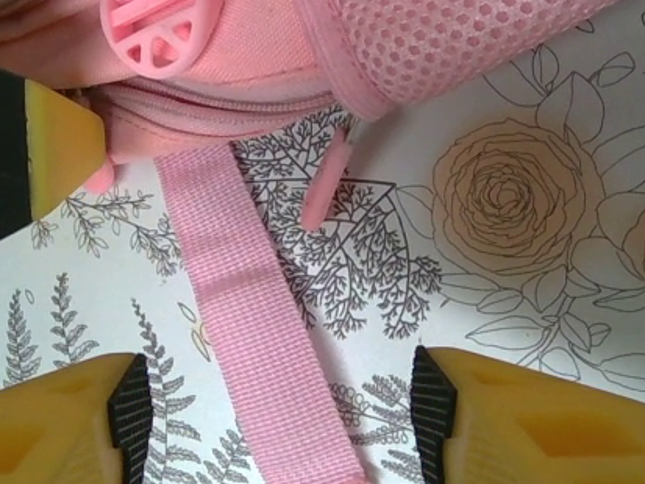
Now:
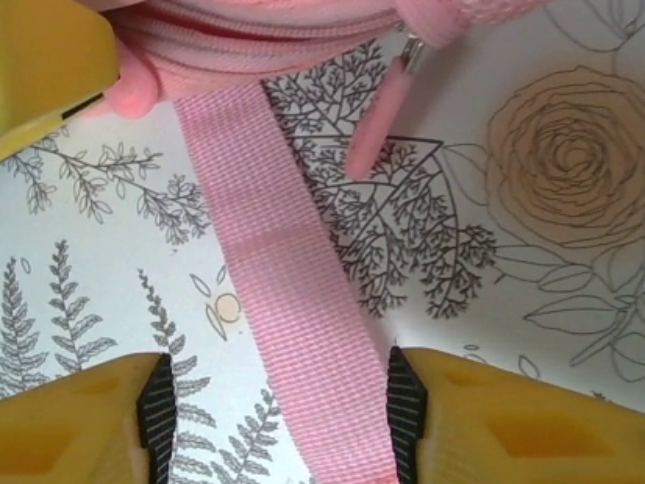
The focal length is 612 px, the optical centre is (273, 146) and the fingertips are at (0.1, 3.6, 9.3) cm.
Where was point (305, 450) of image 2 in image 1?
[264, 468]
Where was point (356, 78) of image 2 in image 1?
[322, 129]
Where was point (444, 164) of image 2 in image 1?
[397, 203]
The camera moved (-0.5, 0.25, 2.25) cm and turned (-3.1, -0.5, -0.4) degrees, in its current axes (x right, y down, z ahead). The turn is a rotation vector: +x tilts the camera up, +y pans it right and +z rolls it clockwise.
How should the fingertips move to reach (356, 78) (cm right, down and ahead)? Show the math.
Match in image 1: (322, 129)
Lens distortion: small
Corrected for the turn = (322, 129) rotated by (3.1, 0.5, 0.4) degrees = (328, 96)
Disparity in x = 328 - 356 = -28 px
Pixels from centre = 328 - 273 = 55 px
Depth = (focal length * move right - pixels from centre * move ahead) / disparity = (612 * (-0.5) - 55 * 2.25) / (-28) = (-306 - 123.75) / (-28) = -429.75 / (-28) = 15.3 cm
Right of the camera = (x - centre x) * depth / focal length = (356 - 273) * 15.3 / 612 = 2.1 cm
Down from the camera = (y - centre y) * depth / focal length = (78 - 146) * 15.3 / 612 = -1.7 cm
From the fingertips = (right, down, depth) - fingertips = (2.1, -1.7, 15.3) - (0.1, 3.6, 9.3) = (2.0, -5.3, 6.0) cm
Would the fingertips close on that exact spot? no
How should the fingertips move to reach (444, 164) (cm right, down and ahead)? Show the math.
Match in image 1: (397, 203)
Lens distortion: small
Corrected for the turn = (397, 203) rotated by (3.1, 0.5, 0.4) degrees = (402, 171)
Disparity in x = 402 - 444 = -42 px
Pixels from centre = 402 - 273 = 129 px
Depth = (focal length * move right - pixels from centre * move ahead) / disparity = (612 * (-0.5) - 129 * 2.25) / (-42) = (-306 - 290.25) / (-42) = -596.25 / (-42) = 14.2 cm
Right of the camera = (x - centre x) * depth / focal length = (444 - 273) * 14.2 / 612 = 4.0 cm
Down from the camera = (y - centre y) * depth / focal length = (164 - 146) * 14.2 / 612 = 0.4 cm
From the fingertips = (right, down, depth) - fingertips = (4.0, 0.4, 14.2) - (0.1, 3.6, 9.3) = (3.9, -3.2, 4.9) cm
Would the fingertips close on that exact spot? no
